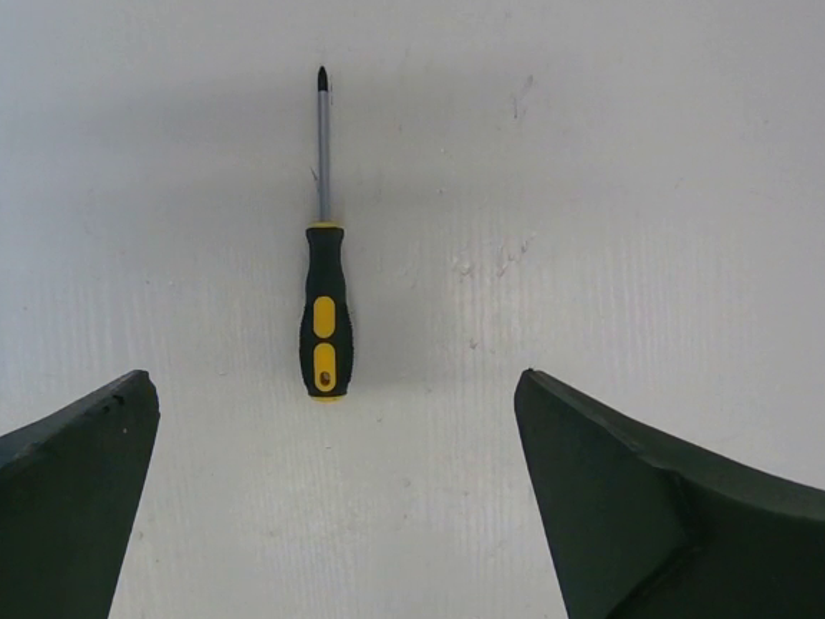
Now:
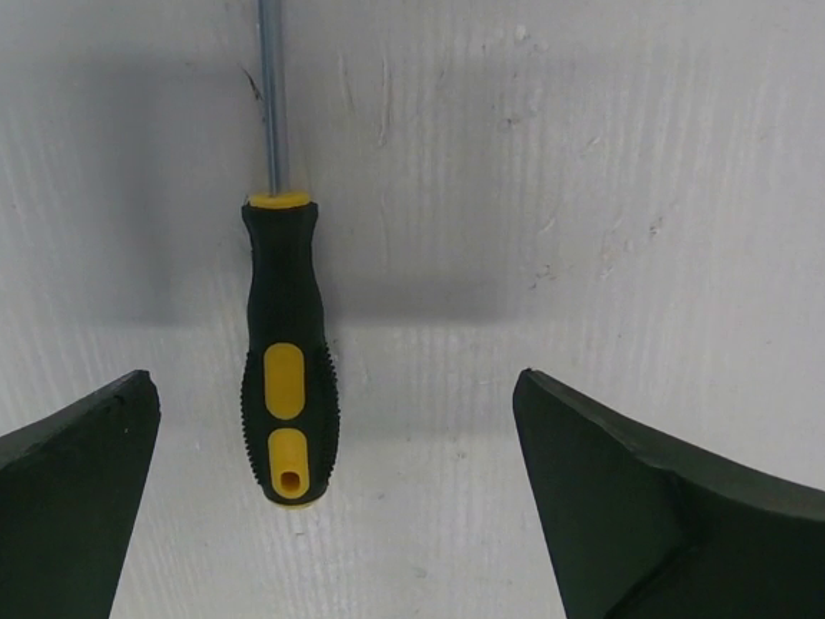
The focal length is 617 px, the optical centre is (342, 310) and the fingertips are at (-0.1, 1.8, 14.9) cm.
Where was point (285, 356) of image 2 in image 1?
[325, 304]
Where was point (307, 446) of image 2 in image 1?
[335, 357]
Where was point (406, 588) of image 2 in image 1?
[396, 493]
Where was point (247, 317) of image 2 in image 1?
[304, 285]
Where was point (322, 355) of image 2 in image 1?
[345, 309]
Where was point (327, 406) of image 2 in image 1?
[347, 339]
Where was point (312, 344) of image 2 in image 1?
[340, 301]
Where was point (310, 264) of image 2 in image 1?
[339, 259]
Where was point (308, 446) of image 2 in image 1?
[336, 357]
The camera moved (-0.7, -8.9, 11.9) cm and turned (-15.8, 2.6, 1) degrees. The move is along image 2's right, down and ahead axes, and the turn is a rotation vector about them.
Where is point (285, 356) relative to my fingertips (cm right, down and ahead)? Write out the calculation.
Match in image 1: (325, 304)
Lens distortion: small
With the camera's turn undone = (325, 304) rotated by (15.8, -2.6, -1) degrees = (294, 129)
Shift in y = 129 - 356 = -227 px
Pixels from centre = 129 - 310 = -181 px
Depth = (focal length * move down - pixels from centre * move ahead) / shift = (617 * (-8.9) - (-181) * 11.9) / (-227) = (-5491.3 - (-2153.9)) / (-227) = -3337.4 / (-227) = 14.7 cm
Right of the camera = (x - centre x) * depth / focal length = (285 - 342) * 14.7 / 617 = -1.4 cm
Down from the camera = (y - centre y) * depth / focal length = (356 - 310) * 14.7 / 617 = 1.1 cm
Offset = (right, down, depth) - fingertips = (-1.4, 1.1, 14.7) - (-0.1, 1.8, 14.9) = (-1.3, -0.7, -0.2) cm
Between the fingers? yes
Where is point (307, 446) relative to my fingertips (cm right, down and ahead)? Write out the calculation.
Match in image 1: (335, 357)
Lens distortion: small
With the camera's turn undone = (335, 357) rotated by (15.8, -2.6, -1) degrees = (306, 185)
Shift in y = 185 - 446 = -261 px
Pixels from centre = 185 - 310 = -125 px
Depth = (focal length * move down - pixels from centre * move ahead) / shift = (617 * (-8.9) - (-125) * 11.9) / (-261) = (-5491.3 - (-1487.5)) / (-261) = -4003.8 / (-261) = 15.3 cm
Right of the camera = (x - centre x) * depth / focal length = (307 - 342) * 15.3 / 617 = -0.9 cm
Down from the camera = (y - centre y) * depth / focal length = (446 - 310) * 15.3 / 617 = 3.4 cm
Offset = (right, down, depth) - fingertips = (-0.9, 3.4, 15.3) - (-0.1, 1.8, 14.9) = (-0.8, 1.6, 0.4) cm
Between the fingers? maybe
